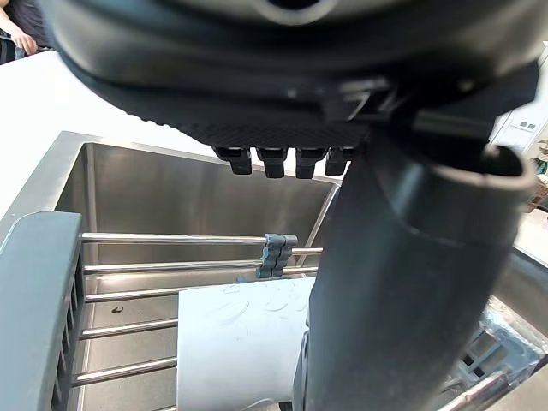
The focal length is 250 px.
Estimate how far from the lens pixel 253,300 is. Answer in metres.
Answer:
Roughly 0.160m.
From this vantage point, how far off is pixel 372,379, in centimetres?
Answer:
Roughly 6.1cm.
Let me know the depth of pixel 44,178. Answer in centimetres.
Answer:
Roughly 21.1cm.
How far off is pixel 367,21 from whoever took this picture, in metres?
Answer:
Roughly 0.038m.
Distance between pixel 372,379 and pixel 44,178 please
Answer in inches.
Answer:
Roughly 10.9in.
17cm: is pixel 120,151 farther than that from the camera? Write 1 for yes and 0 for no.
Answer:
1
